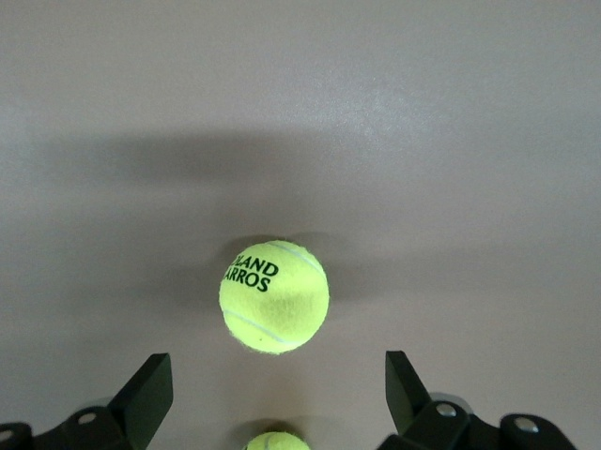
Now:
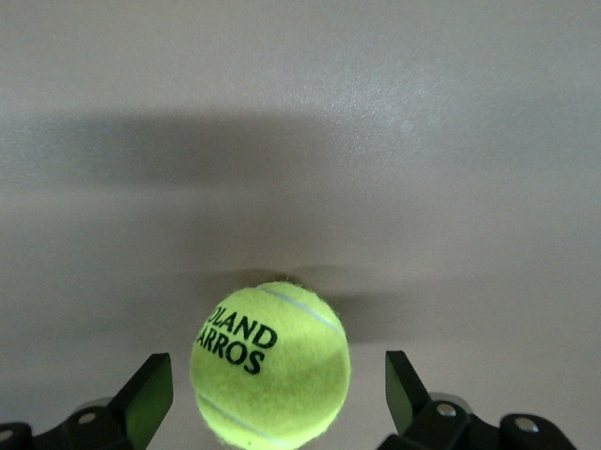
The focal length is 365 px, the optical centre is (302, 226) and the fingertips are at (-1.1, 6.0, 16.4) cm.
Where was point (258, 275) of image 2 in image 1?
[263, 239]
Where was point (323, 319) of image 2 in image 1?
[309, 261]
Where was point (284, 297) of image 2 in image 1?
[283, 247]
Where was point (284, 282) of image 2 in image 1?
[283, 241]
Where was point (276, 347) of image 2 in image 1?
[277, 275]
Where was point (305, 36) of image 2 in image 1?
[301, 62]
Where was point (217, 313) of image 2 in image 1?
[237, 259]
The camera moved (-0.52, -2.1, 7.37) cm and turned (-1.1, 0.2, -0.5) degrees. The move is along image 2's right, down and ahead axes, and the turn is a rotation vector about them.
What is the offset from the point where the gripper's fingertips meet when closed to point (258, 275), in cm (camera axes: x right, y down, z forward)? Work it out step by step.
Match in image 1: (263, 239)
Lens distortion: small
Without the rotation = (263, 239) rotated by (1.1, -0.2, 0.5) degrees = (262, 232)
Parallax in y = 232 - 275 = -43 px
Pixels from centre = 232 - 226 = 6 px
Depth = (focal length · move down - pixels from centre · move ahead) / parallax = (365 · (-2.1) - 6 · 7.37) / (-43) = (-766.5 - 44.22) / (-43) = -810.72 / (-43) = 18.9 cm
Right of the camera = (x - centre x) · depth / focal length = (258 - 302) · 18.9 / 365 = -2.3 cm
Down from the camera = (y - centre y) · depth / focal length = (275 - 226) · 18.9 / 365 = 2.5 cm
From the fingertips = (right, down, depth) - fingertips = (-2.3, 2.5, 18.9) - (-1.1, 6.0, 16.4) = (-1.2, -3.5, 2.5) cm
Between the fingers? no
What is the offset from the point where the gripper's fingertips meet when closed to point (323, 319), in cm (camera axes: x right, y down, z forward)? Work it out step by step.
Match in image 1: (309, 261)
Lens distortion: small
Without the rotation = (309, 261) rotated by (1.1, -0.2, 0.5) degrees = (307, 254)
Parallax in y = 254 - 319 = -65 px
Pixels from centre = 254 - 226 = 28 px
Depth = (focal length · move down - pixels from centre · move ahead) / parallax = (365 · (-2.1) - 28 · 7.37) / (-65) = (-766.5 - 206.36) / (-65) = -972.86 / (-65) = 15.0 cm
Right of the camera = (x - centre x) · depth / focal length = (323 - 302) · 15.0 / 365 = 0.9 cm
Down from the camera = (y - centre y) · depth / focal length = (319 - 226) · 15.0 / 365 = 3.8 cm
From the fingertips = (right, down, depth) - fingertips = (0.9, 3.8, 15.0) - (-1.1, 6.0, 16.4) = (2.0, -2.2, -1.4) cm
Between the fingers? no
